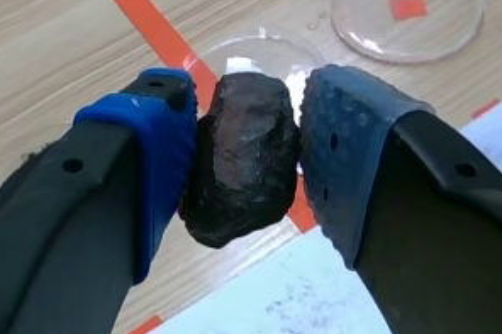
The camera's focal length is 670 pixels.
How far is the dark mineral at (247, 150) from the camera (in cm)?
14.1
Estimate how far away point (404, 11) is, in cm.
41.4
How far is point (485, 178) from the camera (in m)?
0.098
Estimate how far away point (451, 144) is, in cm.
10.6
